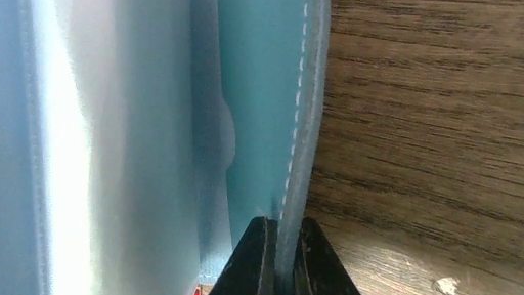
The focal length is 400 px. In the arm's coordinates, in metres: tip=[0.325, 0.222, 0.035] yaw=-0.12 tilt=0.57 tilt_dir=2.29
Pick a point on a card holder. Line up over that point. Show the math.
Card holder: pixel (138, 87)
Spot straight below the gripper: (315, 212)
Offset right in the picture ≈ -0.029 m
Offset up in the picture ≈ 0.037 m
Picture right, in the arm's axes = (cos(yaw), sin(yaw)) = (cos(-0.12), sin(-0.12)) = (0.993, -0.120)
Picture up, in the arm's axes = (-sin(yaw), cos(yaw)) = (0.120, 0.993)
Move = offset right × picture right + offset up × picture up = -0.029 × (0.993, -0.120) + 0.037 × (0.120, 0.993) = (-0.024, 0.040) m
Goal = tip + move = (0.325, 0.222) + (-0.024, 0.040) = (0.301, 0.262) m
Distance to move = √((-0.024)² + 0.040²) = 0.047 m
Lined up before moving (within 0.02 m)? 0.047 ≥ 0.02, so no
